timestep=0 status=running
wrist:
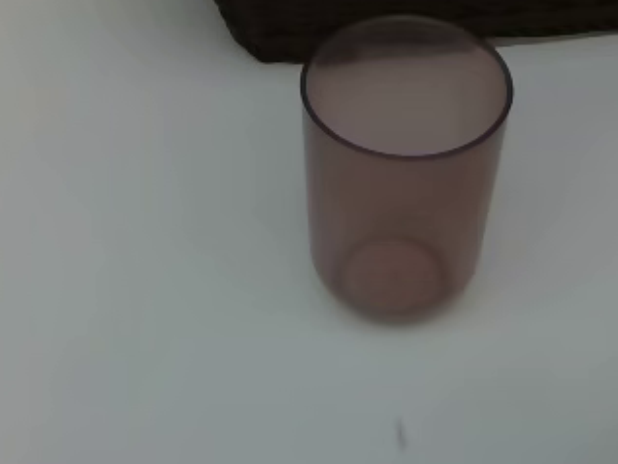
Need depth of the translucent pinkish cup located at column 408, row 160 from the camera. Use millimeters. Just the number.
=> 354
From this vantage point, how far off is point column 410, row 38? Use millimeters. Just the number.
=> 394
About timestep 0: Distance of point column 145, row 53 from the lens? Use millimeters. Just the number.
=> 530
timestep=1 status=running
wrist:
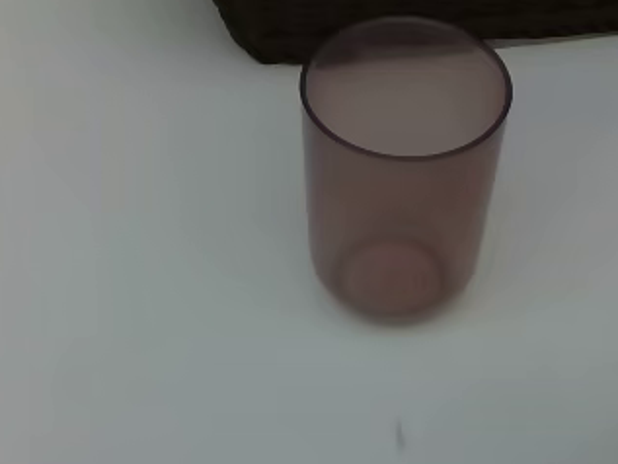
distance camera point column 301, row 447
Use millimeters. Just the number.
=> 395
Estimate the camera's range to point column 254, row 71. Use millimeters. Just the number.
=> 524
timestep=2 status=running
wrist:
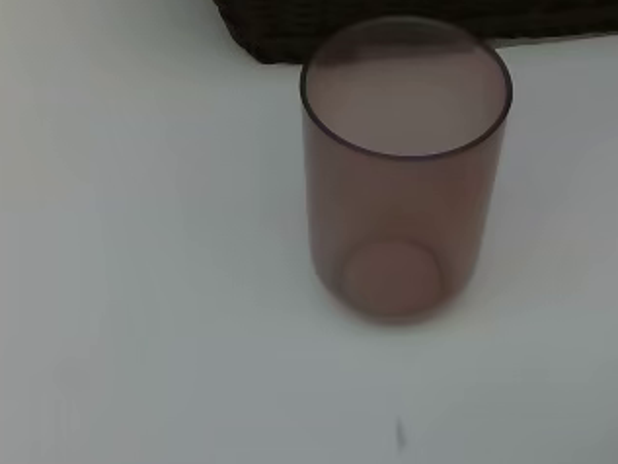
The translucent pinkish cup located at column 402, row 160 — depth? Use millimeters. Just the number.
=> 350
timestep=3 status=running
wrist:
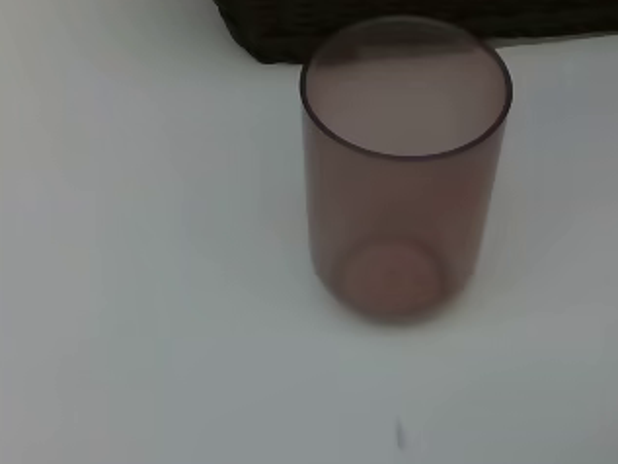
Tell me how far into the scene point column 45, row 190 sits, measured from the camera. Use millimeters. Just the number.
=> 477
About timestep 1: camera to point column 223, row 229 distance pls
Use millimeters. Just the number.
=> 462
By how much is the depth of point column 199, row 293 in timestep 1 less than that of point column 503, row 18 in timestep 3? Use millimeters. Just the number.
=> 75
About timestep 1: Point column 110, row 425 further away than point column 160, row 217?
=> No.
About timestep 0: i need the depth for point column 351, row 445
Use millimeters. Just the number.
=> 395
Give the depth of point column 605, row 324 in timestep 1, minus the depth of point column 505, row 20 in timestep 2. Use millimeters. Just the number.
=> -89
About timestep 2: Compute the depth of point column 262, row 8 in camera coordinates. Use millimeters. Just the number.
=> 496
